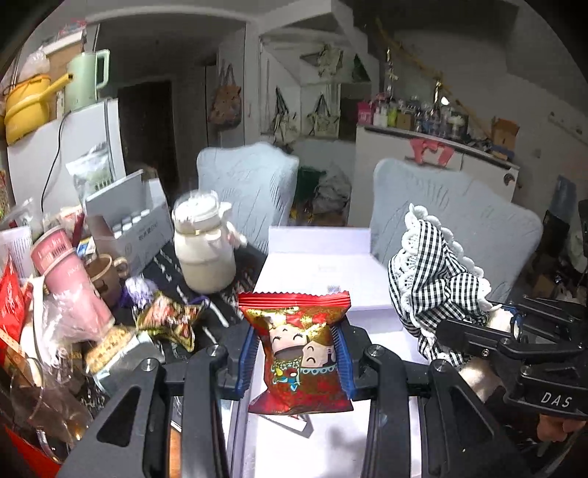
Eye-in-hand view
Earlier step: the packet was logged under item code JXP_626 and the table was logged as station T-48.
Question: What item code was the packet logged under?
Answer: JXP_626

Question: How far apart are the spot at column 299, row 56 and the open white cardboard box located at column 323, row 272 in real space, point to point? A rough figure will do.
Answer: Straight-line distance, the spot at column 299, row 56 to the open white cardboard box located at column 323, row 272: 89 in.

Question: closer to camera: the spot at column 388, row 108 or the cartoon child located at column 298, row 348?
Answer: In the depth comparison of the spot at column 388, row 108 and the cartoon child located at column 298, row 348, the closer one is the cartoon child located at column 298, row 348.

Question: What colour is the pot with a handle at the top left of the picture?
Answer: Yellow

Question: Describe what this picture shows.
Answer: Two black grippers work over a cluttered table in a room, one with a red cartoon packet and the other with a black and white checked cloth item, with an open pale box between them.

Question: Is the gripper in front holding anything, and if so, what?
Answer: It is holding a shiny red packet with cartoon faces on it.

